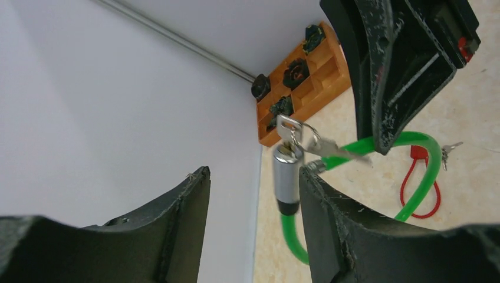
Follow the gripper's pointing line: does it get within 1 centimetre of the key at pixel column 289, row 130? Answer in JSON.
Answer: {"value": false}
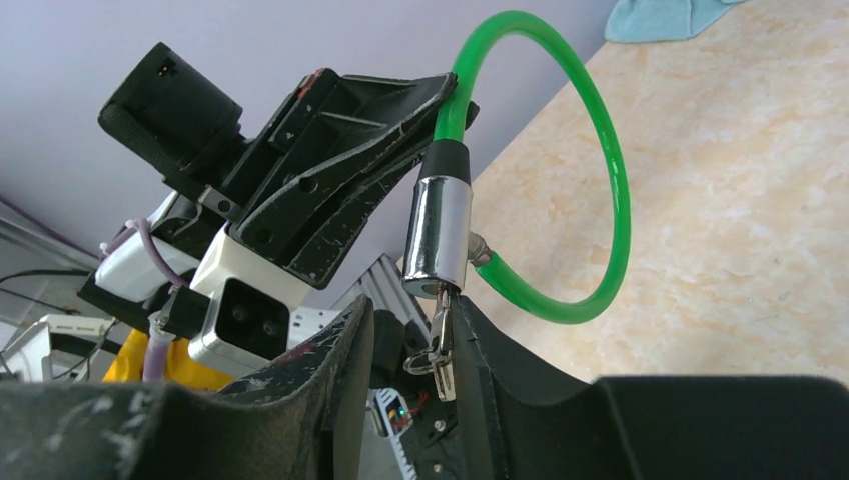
Follow the gripper's pointing line: does it get within 4 centimetres of the chrome barrel at pixel column 441, row 234? Answer in JSON.
Answer: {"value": true}
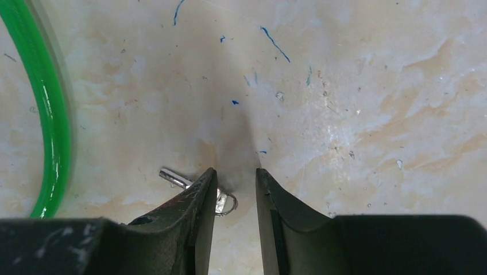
Follow the gripper's pointing line: does it get within 2 centimetres of the key at pixel column 172, row 176? Answer in JSON.
Answer: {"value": false}
